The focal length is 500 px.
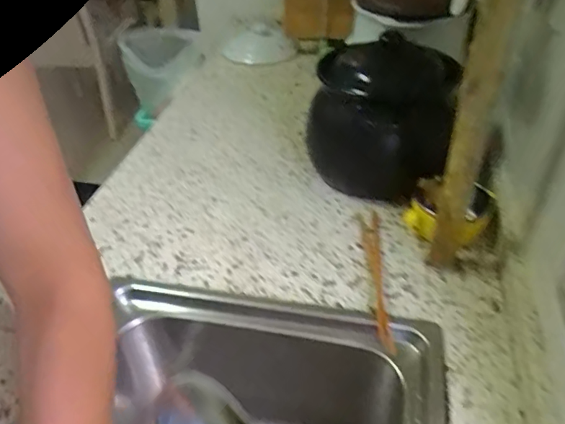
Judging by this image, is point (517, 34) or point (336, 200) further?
point (336, 200)

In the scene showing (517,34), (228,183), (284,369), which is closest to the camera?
(517,34)

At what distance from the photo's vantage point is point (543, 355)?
18.43 inches

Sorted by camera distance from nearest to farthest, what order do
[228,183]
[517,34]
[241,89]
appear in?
[517,34] < [228,183] < [241,89]

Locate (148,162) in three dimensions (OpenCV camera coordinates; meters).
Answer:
(-0.222, -0.082, 0.829)

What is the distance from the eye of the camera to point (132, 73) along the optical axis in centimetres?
106.5

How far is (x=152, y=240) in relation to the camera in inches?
26.81

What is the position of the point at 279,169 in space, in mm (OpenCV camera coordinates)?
(-4, -69, 803)

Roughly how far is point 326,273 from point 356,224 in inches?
3.93

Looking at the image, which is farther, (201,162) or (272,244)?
(201,162)

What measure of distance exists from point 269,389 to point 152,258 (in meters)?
0.24

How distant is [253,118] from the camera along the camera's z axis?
93.0 centimetres

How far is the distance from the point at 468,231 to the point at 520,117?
0.17m

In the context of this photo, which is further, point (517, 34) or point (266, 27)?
point (266, 27)

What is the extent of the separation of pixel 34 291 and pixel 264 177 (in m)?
0.48

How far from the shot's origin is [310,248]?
65.8cm

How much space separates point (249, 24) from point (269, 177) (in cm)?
62.3

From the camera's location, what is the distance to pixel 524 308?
53.4 cm

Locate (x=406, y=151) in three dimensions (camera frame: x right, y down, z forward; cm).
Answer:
(18.3, -8.9, 73.5)

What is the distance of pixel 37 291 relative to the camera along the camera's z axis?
332 mm

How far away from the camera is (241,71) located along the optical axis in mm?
1071

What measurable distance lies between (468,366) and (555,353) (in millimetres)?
88

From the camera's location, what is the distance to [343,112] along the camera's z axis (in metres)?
0.72
